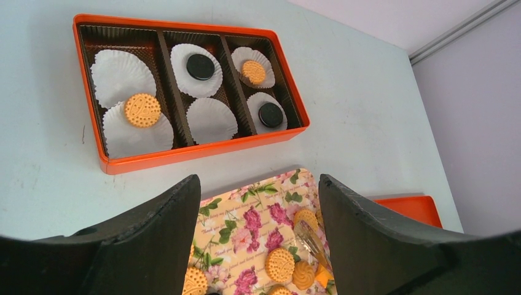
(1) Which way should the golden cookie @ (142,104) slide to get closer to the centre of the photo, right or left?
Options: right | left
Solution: right
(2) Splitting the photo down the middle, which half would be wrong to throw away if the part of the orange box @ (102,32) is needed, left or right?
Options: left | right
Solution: left
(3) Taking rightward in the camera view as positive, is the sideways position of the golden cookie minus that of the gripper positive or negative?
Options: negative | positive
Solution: negative
